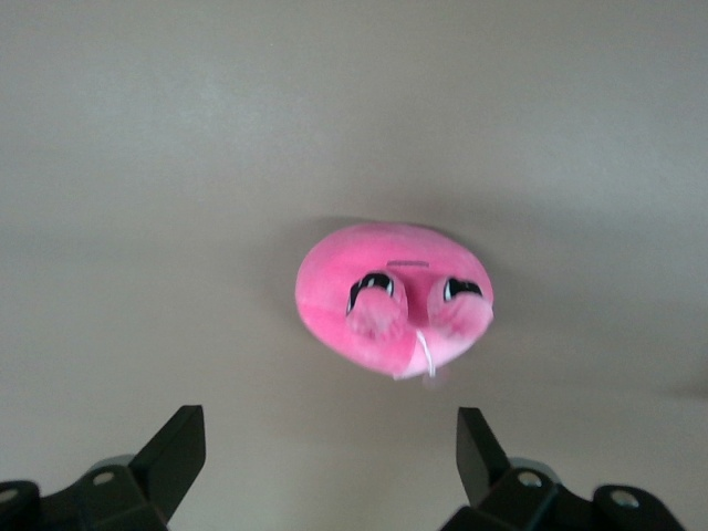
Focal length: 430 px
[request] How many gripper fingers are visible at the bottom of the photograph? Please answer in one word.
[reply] Two
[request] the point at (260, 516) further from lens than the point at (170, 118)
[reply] yes
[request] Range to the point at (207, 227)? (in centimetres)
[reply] approximately 47.9 centimeters
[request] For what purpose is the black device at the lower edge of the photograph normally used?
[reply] It is normally used for grasping and holding objects.
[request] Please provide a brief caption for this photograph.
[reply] Pink plush toy before a robotic gripper
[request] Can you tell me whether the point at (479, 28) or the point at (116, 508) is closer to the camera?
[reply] the point at (116, 508)
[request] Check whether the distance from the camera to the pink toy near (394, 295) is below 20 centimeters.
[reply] no
